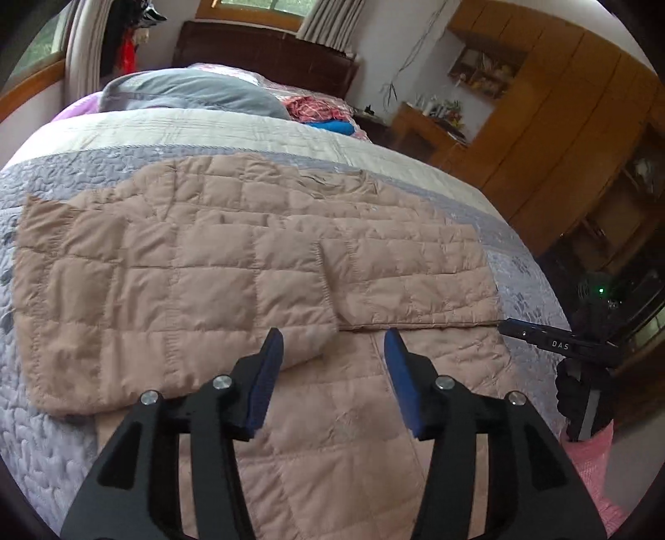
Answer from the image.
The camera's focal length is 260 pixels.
The range from the camera to the spot at [522, 245] is 69.5 centimeters.
The distance separating the spot at [522, 245] and the spot at [289, 69] is roughly 235.9 centimeters.
The spot at [374, 184] has a depth from the camera of 41.3 centimeters.
The depth at the spot at [249, 168] is 30.8 centimeters.
From the lens, the spot at [376, 73] is about 207.4 centimeters away.
The spot at [473, 275] lies at roughly 35.3 centimeters from the camera.
Depth-wise, of the spot at [228, 173] and the spot at [289, 69], the nearer is the spot at [228, 173].
The distance of the spot at [473, 275] from the spot at [249, 168] is about 36.2 centimeters.
